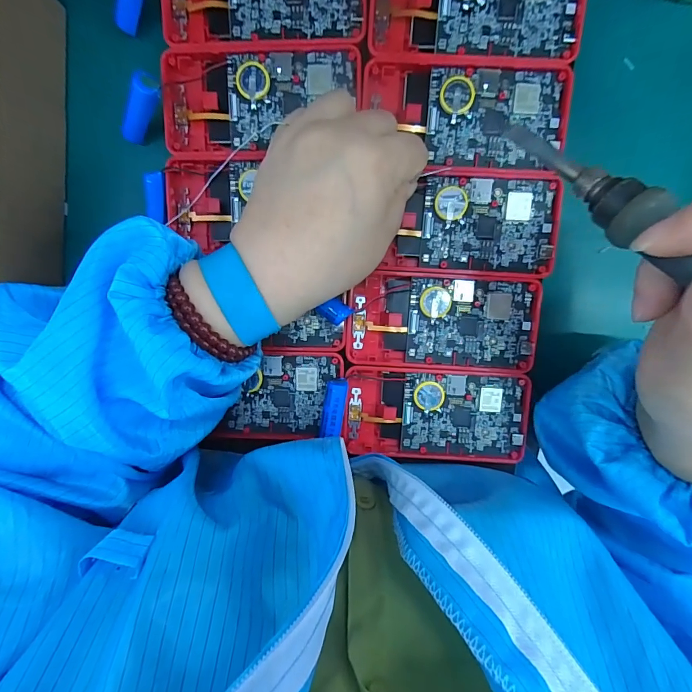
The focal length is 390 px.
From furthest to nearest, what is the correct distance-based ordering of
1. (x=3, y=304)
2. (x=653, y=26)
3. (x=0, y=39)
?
(x=653, y=26) → (x=0, y=39) → (x=3, y=304)

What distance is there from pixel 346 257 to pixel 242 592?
0.154 meters

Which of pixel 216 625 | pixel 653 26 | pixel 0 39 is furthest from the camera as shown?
pixel 653 26

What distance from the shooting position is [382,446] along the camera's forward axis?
27.3 centimetres

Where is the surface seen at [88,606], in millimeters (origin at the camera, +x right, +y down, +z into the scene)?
(-101, 102, 152)

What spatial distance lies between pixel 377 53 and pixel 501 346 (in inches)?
7.77

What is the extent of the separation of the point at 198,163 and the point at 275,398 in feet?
0.535

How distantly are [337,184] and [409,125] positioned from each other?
0.320 ft

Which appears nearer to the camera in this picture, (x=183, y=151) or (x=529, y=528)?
(x=529, y=528)

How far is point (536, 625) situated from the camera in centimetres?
14.3

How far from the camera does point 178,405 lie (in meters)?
0.180

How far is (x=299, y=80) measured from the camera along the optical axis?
0.240 meters

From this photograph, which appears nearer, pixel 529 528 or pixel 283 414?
pixel 529 528

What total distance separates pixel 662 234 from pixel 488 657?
15.5cm

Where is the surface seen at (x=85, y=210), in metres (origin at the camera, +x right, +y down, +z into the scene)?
(-0.196, -0.102, 0.292)

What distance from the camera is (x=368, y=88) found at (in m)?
0.237

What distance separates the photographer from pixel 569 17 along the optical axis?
0.229m

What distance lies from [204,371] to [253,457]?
2.91 inches

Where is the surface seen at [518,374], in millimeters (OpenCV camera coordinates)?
(115, 19, 258)

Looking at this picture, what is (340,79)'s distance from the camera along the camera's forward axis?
24.0 centimetres

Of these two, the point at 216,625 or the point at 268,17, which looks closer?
the point at 216,625

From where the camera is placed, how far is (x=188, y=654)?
14.6 cm

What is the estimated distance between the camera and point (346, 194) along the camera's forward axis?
7.06 inches
